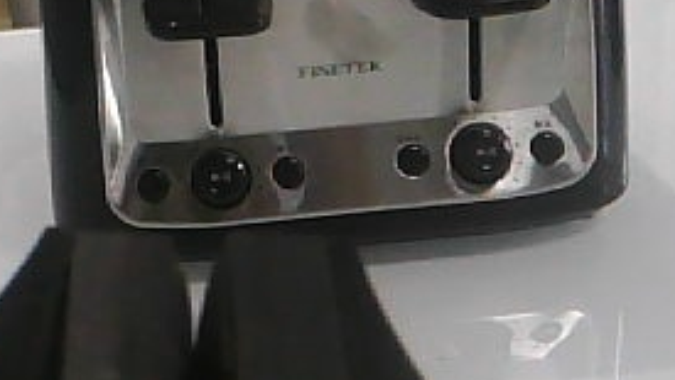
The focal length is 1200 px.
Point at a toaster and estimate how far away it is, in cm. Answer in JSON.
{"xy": [342, 15], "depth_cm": 51.6}
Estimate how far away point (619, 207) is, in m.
0.576
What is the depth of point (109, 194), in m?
0.524
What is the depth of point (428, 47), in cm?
52.2
